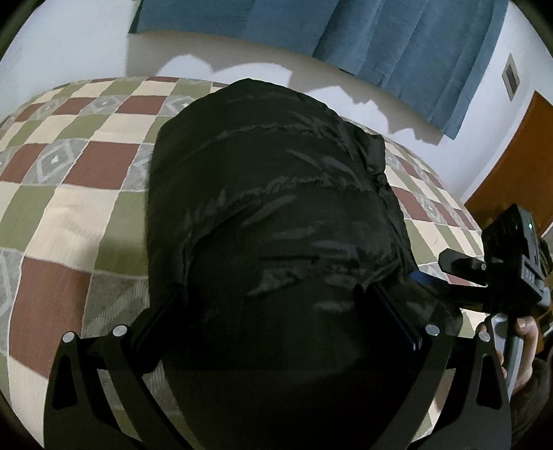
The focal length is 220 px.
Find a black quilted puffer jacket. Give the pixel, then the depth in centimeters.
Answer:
[270,215], 11.3 centimeters

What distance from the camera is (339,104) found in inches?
29.33

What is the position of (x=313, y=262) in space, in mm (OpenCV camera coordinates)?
(18, 18, 104)

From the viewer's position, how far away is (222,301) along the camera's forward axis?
0.313 ft

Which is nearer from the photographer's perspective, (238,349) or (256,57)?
(238,349)

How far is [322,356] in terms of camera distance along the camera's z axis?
3.11 inches

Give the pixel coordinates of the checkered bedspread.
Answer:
[68, 194]

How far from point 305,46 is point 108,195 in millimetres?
656

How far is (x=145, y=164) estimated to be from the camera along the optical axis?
238 mm

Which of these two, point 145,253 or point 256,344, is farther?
point 145,253

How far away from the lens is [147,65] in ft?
1.479

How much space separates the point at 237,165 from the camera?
13.0 centimetres

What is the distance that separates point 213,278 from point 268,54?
731 mm

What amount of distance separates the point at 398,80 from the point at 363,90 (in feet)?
0.530

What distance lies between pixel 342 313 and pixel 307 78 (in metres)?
0.789

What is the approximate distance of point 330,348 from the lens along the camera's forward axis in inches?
3.23

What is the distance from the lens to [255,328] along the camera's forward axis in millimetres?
87

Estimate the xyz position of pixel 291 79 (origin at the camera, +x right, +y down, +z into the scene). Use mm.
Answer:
(51, -508, 632)

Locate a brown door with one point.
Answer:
(522,162)

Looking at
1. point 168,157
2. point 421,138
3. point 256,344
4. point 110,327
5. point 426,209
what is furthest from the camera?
point 421,138
